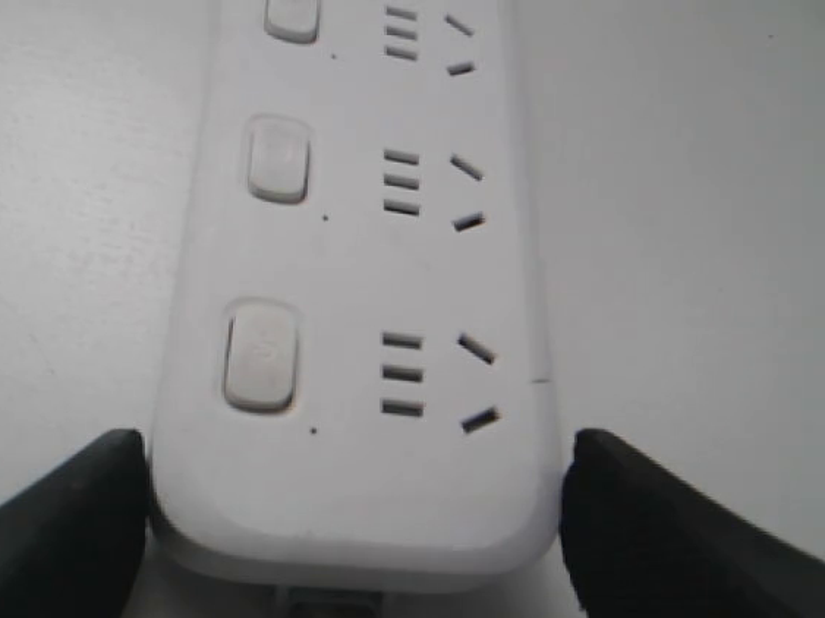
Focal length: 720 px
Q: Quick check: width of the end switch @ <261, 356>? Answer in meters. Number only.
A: 0.012
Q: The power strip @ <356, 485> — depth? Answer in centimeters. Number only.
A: 11.6
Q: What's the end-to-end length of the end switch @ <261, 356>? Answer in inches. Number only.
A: 0.8
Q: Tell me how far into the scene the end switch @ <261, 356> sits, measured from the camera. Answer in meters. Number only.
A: 0.123
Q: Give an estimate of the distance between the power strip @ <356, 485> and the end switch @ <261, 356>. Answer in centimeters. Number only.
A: 2.7
